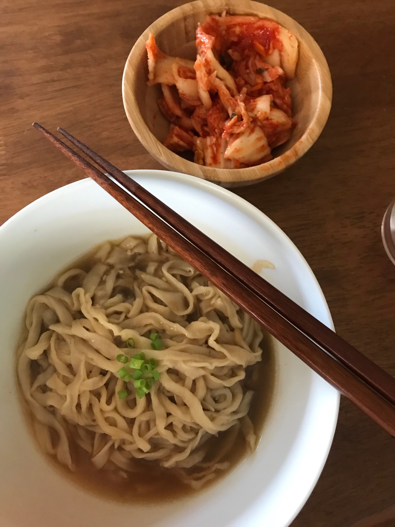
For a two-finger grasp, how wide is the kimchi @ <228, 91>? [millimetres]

87 millimetres

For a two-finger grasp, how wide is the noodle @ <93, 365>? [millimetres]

137 millimetres

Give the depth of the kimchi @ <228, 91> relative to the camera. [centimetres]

26.1 centimetres

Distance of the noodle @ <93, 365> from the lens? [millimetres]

251 millimetres

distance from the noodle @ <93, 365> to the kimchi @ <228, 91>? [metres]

0.162 metres

